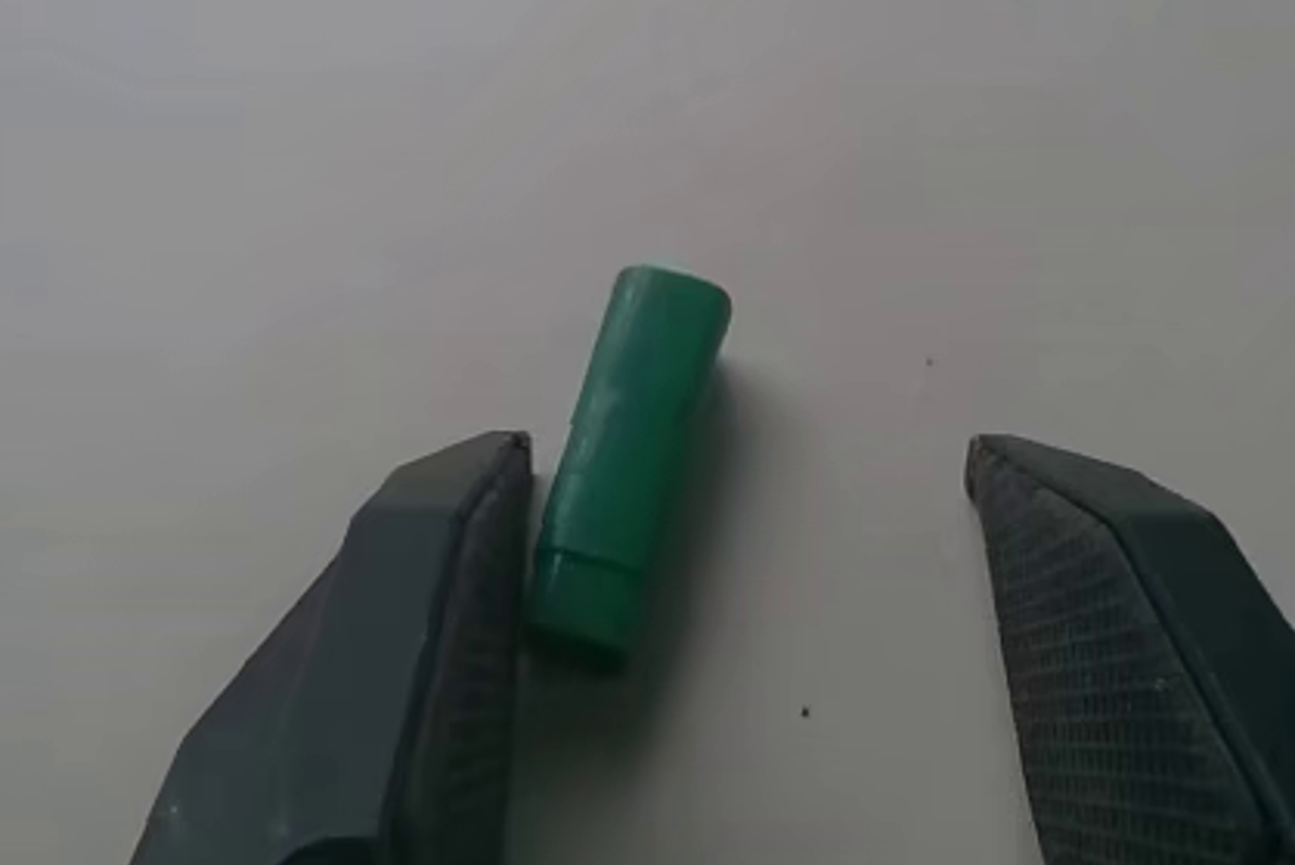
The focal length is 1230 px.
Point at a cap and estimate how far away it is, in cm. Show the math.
Location: (627, 457)
Edge pixels: (565, 655), (678, 271)
Size in the image = sqrt((678 - 565)^2 + (655 - 271)^2) = 400 px
Actual size ≈ 3.3 cm
Depth = focal length * actual size / size in the image = 1230 * 3.3 / 400 = 10.1 cm
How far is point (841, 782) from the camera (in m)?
0.09
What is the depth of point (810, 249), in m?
0.12
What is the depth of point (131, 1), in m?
0.14
